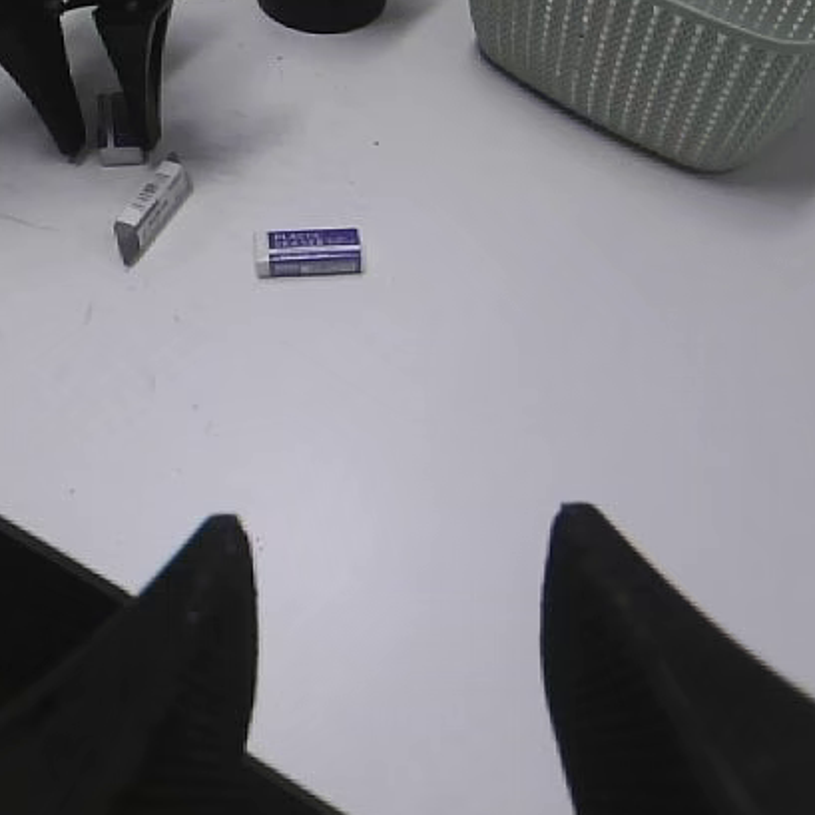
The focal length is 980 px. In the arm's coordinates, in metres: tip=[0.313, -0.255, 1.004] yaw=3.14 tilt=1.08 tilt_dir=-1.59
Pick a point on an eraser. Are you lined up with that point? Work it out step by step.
Eraser: pixel (311, 252)
Where the gripper would land if it went straight down: below the picture
Offset right in the picture ≈ -0.030 m
Offset up in the picture ≈ 0.260 m
Picture right, in the arm's axes = (cos(yaw), sin(yaw)) = (cos(3.14), sin(3.14)) = (-1.000, 0.002)
Picture up, in the arm's axes = (-sin(yaw), cos(yaw)) = (-0.002, -1.000)
Move = offset right · picture right + offset up · picture up = -0.030 · (-1.000, 0.002) + 0.260 · (-0.002, -1.000) = (0.029, -0.260) m
Goal = tip + move = (0.313, -0.255) + (0.029, -0.260) = (0.342, -0.515) m
Distance to move = √(0.029² + (-0.260)²) = 0.262 m
Lined up (within 0.02 m)? 0.262 ≥ 0.02, so no
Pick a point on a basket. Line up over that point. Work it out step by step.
Basket: pixel (692, 46)
Where the gripper would land if it went straight down: below the picture
Offset right in the picture ≈ 0.140 m
Offset up in the picture ≈ 0.334 m
Picture right, in the arm's axes = (cos(yaw), sin(yaw)) = (cos(3.14), sin(3.14)) = (-1.000, 0.002)
Picture up, in the arm's axes = (-sin(yaw), cos(yaw)) = (-0.002, -1.000)
Move = offset right · picture right + offset up · picture up = 0.140 · (-1.000, 0.002) + 0.334 · (-0.002, -1.000) = (-0.141, -0.334) m
Goal = tip + move = (0.313, -0.255) + (-0.141, -0.334) = (0.172, -0.589) m
Distance to move = √((-0.141)² + (-0.334)²) = 0.363 m
Lined up to begin with (within 0.02 m)? 0.363 ≥ 0.02, so no
